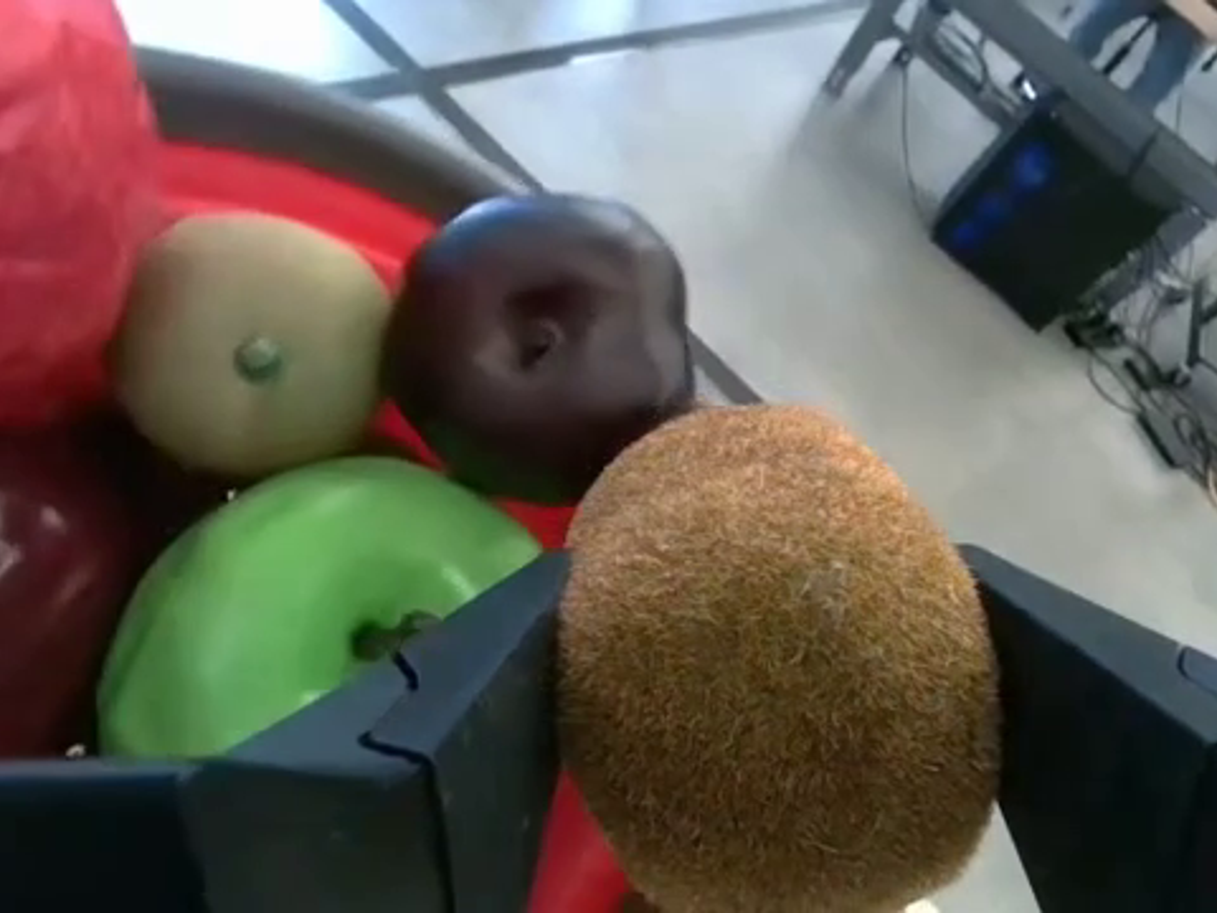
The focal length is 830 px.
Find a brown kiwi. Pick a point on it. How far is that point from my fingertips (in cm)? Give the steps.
Where the fingertips would meet: at (781, 592), depth: about 10.9 cm
Brown kiwi: at (782, 668), depth: about 8.1 cm
Forward = object depth - fingertip depth = 8.1 - 10.9 = -2.8 cm
Right of the fingertips: about -0.3 cm
Down from the fingertips: about 0.3 cm
Total distance = sqrt(forward^2 + right^2 + down^2) = sqrt((-2.8)^2 + (-0.3)^2 + 0.3^2) = 2.8 cm
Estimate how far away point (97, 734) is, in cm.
12.8
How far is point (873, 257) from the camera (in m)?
2.35
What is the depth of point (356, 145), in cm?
18.2
